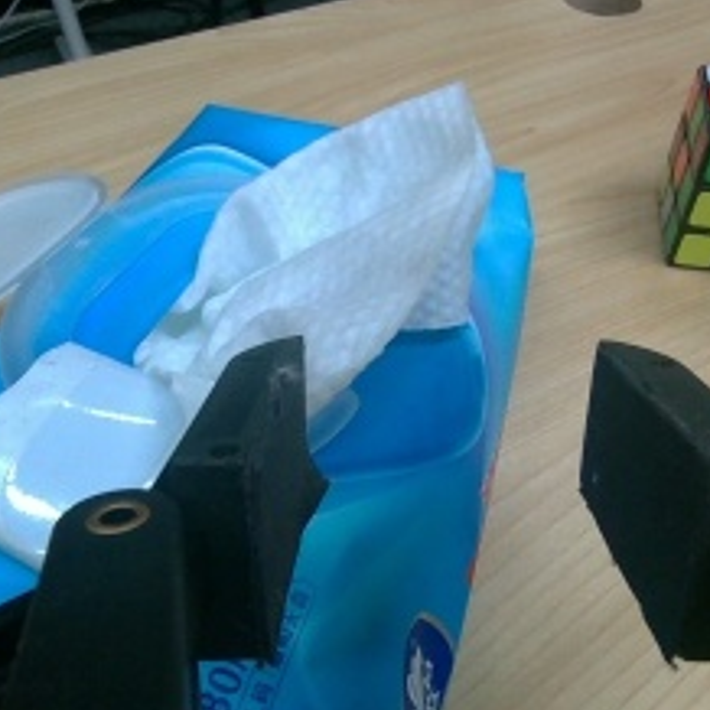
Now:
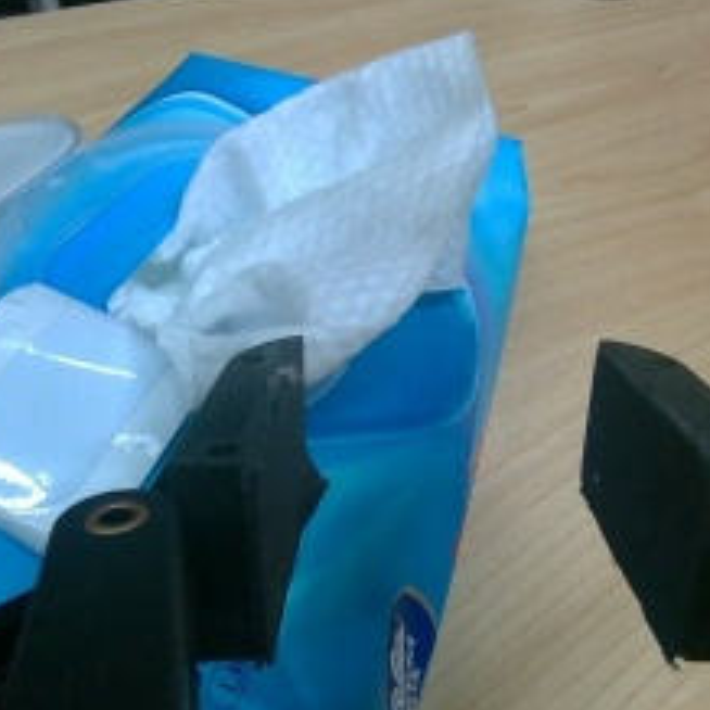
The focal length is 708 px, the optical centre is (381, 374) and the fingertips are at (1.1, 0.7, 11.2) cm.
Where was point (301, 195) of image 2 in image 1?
[310, 244]
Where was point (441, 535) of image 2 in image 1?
[455, 560]
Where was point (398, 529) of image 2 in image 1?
[413, 557]
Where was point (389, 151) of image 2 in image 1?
[389, 199]
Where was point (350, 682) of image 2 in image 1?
[368, 707]
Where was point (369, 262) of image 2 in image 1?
[363, 300]
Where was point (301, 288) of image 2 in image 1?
[299, 329]
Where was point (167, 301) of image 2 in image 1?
[188, 349]
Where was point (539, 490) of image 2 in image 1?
[554, 511]
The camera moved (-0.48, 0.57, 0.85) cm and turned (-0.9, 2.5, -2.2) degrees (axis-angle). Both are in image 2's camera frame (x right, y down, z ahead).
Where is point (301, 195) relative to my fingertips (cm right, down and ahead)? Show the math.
Match in image 1: (310, 244)
Lens distortion: small
Without the rotation = (310, 244) rotated by (0.9, -2.5, 2.2) degrees = (284, 229)
Parallax in y = 229 - 195 = 34 px
Pixels from centre = 229 - 374 = -145 px
Depth = (focal length * move down - pixels from centre * move ahead) / parallax = (708 * 0.57 - (-145) * 0.85) / 34 = (403.56 - (-123.25)) / 34 = 526.81 / 34 = 15.5 cm
Right of the camera = (x - centre x) * depth / focal length = (301 - 381) * 15.5 / 708 = -1.8 cm
Down from the camera = (y - centre y) * depth / focal length = (195 - 374) * 15.5 / 708 = -3.9 cm
From the fingertips = (right, down, depth) - fingertips = (-1.8, -3.9, 15.5) - (1.1, 0.7, 11.2) = (-2.9, -4.6, 4.3) cm
Is that point where the fingertips would close? no
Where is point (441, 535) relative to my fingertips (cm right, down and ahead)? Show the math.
Match in image 1: (455, 560)
Lens distortion: small
Without the rotation = (455, 560) rotated by (0.9, -2.5, 2.2) degrees = (417, 550)
Parallax in x = 417 - 441 = -24 px
Pixels from centre = 417 - 381 = 36 px
Depth = (focal length * move right - pixels from centre * move ahead) / parallax = (708 * (-0.48) - 36 * 0.85) / (-24) = (-339.84 - 30.6) / (-24) = -370.44 / (-24) = 15.4 cm
Right of the camera = (x - centre x) * depth / focal length = (441 - 381) * 15.4 / 708 = 1.3 cm
Down from the camera = (y - centre y) * depth / focal length = (535 - 374) * 15.4 / 708 = 3.5 cm
From the fingertips = (right, down, depth) - fingertips = (1.3, 3.5, 15.4) - (1.1, 0.7, 11.2) = (0.2, 2.8, 4.2) cm
Is that point where the fingertips would close? no
